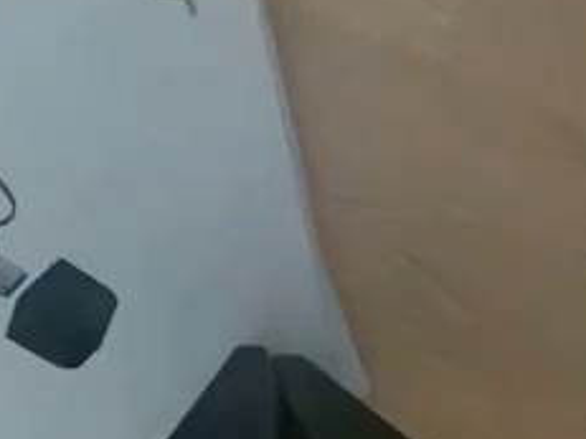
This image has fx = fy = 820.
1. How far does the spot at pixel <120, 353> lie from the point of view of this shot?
0.104 metres
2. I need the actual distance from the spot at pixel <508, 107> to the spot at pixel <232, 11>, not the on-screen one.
0.038 metres
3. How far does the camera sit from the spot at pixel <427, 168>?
0.113 metres
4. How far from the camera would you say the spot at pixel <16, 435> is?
0.103 metres
